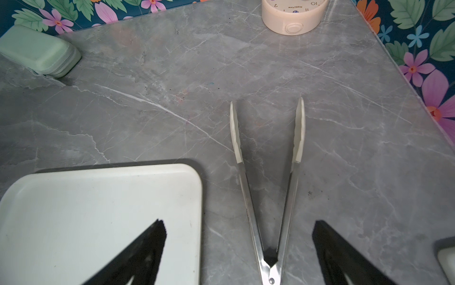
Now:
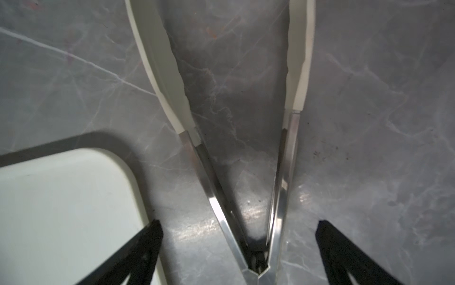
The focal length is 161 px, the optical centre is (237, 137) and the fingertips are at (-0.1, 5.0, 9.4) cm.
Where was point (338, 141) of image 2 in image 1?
[322, 187]
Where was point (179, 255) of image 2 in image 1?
[212, 253]
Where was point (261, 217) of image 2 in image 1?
[274, 230]
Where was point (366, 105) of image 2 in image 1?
[336, 170]
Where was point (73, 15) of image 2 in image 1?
[196, 106]
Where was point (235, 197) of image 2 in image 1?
[259, 212]
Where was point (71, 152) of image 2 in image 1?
[171, 164]
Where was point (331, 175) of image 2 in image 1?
[319, 208]
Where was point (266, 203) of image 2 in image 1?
[278, 220]
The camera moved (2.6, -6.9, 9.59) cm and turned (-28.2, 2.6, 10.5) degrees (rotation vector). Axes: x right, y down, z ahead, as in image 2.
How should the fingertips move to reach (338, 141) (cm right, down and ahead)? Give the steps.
In image 1: (322, 187)
Lens distortion: small, but non-square pixels can throw off triangulation
Estimated depth ≈ 12.1 cm
Right of the camera = (x - centre x) * depth / focal length = (338 - 237) * 12.1 / 161 = 7.6 cm
Down from the camera = (y - centre y) * depth / focal length = (141 - 137) * 12.1 / 161 = 0.3 cm
From the fingertips = (right, down, depth) - fingertips = (7.6, 0.3, 12.1) - (-0.1, 5.0, 9.4) = (7.7, -4.7, 2.7) cm
Between the fingers? no
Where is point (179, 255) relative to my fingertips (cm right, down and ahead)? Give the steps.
In image 1: (212, 253)
Lens distortion: small
With the camera's turn undone = (212, 253) rotated by (28.2, -2.6, -10.5) degrees = (221, 162)
Parallax in y = 162 - 255 = -93 px
Pixels from centre = 162 - 137 = 25 px
Depth = (focal length * move down - pixels from centre * move ahead) / parallax = (161 * (-6.9) - 25 * 9.59) / (-93) = (-1110.9 - 239.75) / (-93) = -1350.65 / (-93) = 14.5 cm
Right of the camera ≈ -5.3 cm
Down from the camera ≈ 10.0 cm
From the fingertips = (right, down, depth) - fingertips = (-5.3, 10.0, 14.5) - (-0.1, 5.0, 9.4) = (-5.2, 5.0, 5.1) cm
Between the fingers? no
